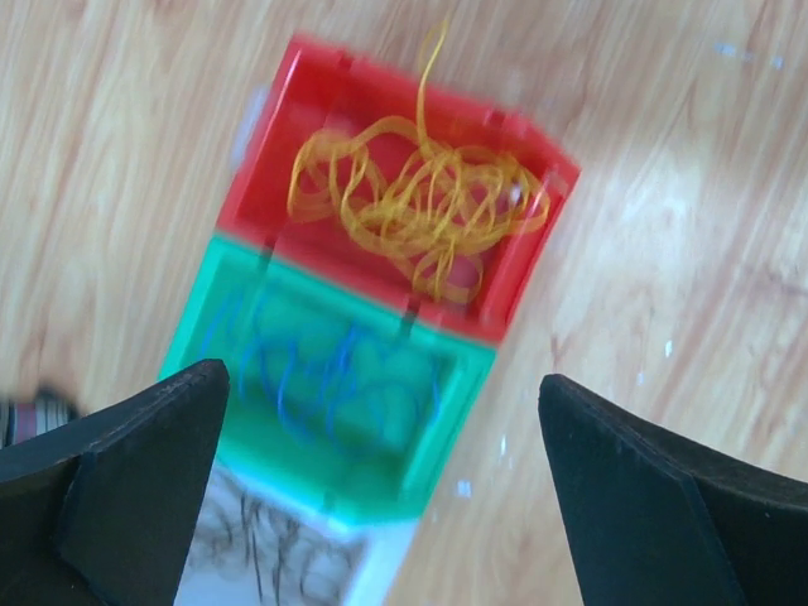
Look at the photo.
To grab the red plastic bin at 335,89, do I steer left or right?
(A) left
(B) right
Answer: (A)
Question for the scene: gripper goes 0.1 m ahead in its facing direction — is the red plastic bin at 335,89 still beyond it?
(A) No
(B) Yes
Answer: (B)
